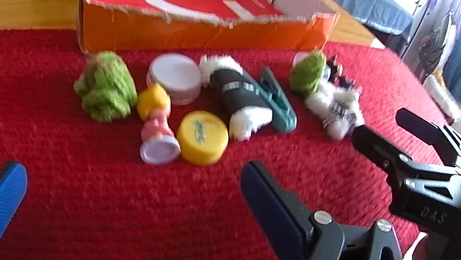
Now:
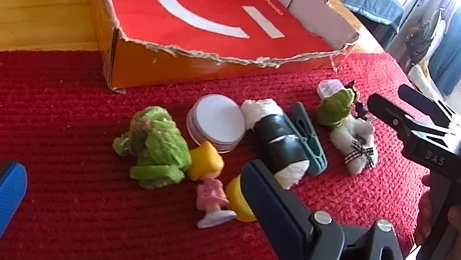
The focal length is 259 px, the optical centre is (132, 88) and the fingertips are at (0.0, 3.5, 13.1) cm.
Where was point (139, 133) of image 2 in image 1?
[91, 67]
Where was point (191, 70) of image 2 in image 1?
[151, 33]
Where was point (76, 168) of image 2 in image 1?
[41, 103]
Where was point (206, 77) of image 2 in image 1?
[171, 44]
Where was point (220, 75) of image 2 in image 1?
[185, 43]
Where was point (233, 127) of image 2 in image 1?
[188, 78]
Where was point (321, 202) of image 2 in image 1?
[294, 160]
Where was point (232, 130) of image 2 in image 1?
[186, 81]
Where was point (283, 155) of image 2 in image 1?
[237, 100]
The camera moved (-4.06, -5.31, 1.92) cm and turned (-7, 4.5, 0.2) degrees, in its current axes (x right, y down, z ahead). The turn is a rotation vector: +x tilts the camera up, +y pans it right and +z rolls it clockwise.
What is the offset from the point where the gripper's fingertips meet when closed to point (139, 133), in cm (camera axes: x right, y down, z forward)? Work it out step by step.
In image 1: (91, 67)
Lens distortion: small
With the camera's turn undone = (91, 67) rotated by (7, -4.5, -0.2) degrees = (69, 34)
Parallax in y = 34 - 133 = -99 px
Pixels from centre = 34 - 88 = -54 px
Depth = (focal length * move down - pixels from centre * move ahead) / parallax = (259 * (-5.31) - (-54) * 1.92) / (-99) = (-1375.29 - (-103.68)) / (-99) = -1271.61 / (-99) = 12.8 cm
Right of the camera = (x - centre x) * depth / focal length = (139 - 132) * 12.8 / 259 = 0.3 cm
Down from the camera = (y - centre y) * depth / focal length = (133 - 88) * 12.8 / 259 = 2.2 cm
Offset = (right, down, depth) - fingertips = (0.3, 2.2, 12.8) - (0.0, 3.5, 13.1) = (0.3, -1.3, -0.3) cm
Would the fingertips close on that exact spot? maybe
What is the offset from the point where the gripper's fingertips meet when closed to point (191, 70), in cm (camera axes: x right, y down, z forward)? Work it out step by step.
In image 1: (151, 33)
Lens distortion: small
With the camera's turn undone = (151, 33) rotated by (7, -4.5, -0.2) degrees = (131, -1)
Parallax in y = -1 - 70 = -71 px
Pixels from centre = -1 - 88 = -89 px
Depth = (focal length * move down - pixels from centre * move ahead) / parallax = (259 * (-5.31) - (-89) * 1.92) / (-71) = (-1375.29 - (-170.88)) / (-71) = -1204.41 / (-71) = 17.0 cm
Right of the camera = (x - centre x) * depth / focal length = (191 - 132) * 17.0 / 259 = 3.9 cm
Down from the camera = (y - centre y) * depth / focal length = (70 - 88) * 17.0 / 259 = -1.2 cm
Offset = (right, down, depth) - fingertips = (3.9, -1.2, 17.0) - (0.0, 3.5, 13.1) = (3.9, -4.7, 3.9) cm
Would the fingertips close on that exact spot? no
